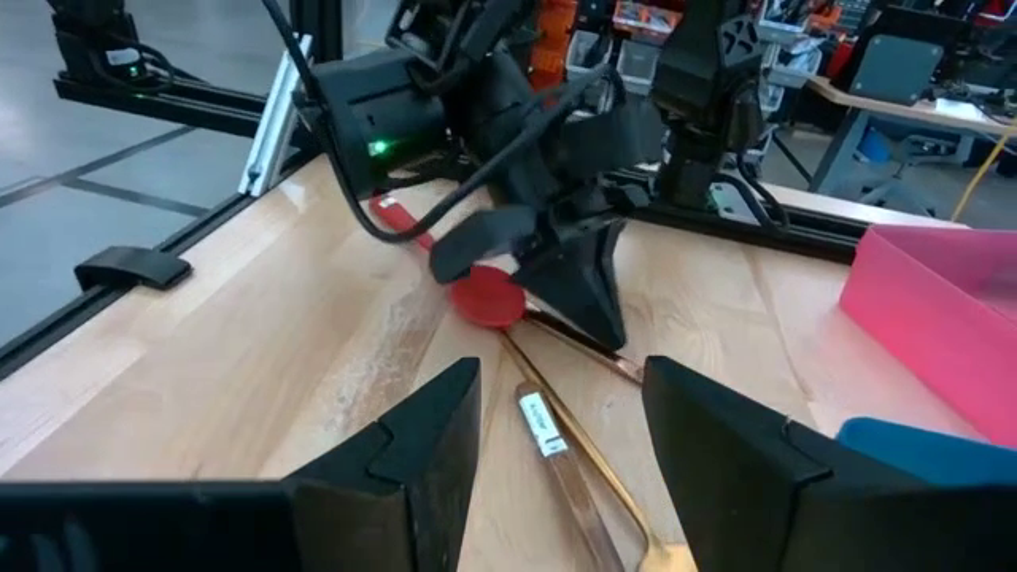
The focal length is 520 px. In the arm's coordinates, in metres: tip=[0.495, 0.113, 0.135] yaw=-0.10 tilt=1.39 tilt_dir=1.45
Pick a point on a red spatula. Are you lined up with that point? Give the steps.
Red spatula: at (483, 297)
Going straight down, the gripper lands: below the picture
Error right in the picture ≈ -0.015 m
Error up in the picture ≈ 0.192 m
Picture right, in the arm's axes = (cos(yaw), sin(yaw)) = (cos(-0.10), sin(-0.10)) = (0.995, -0.100)
Picture up, in the arm's axes = (-sin(yaw), cos(yaw)) = (0.100, 0.995)
Move = error right × picture right + error up × picture up = -0.015 × (0.995, -0.100) + 0.192 × (0.100, 0.995) = (0.004, 0.193) m
Goal = tip + move = (0.495, 0.113) + (0.004, 0.193) = (0.499, 0.306) m
Distance to move = √(0.004² + 0.193²) = 0.193 m
Lined up (within 0.02 m)? 0.193 ≥ 0.02, so no
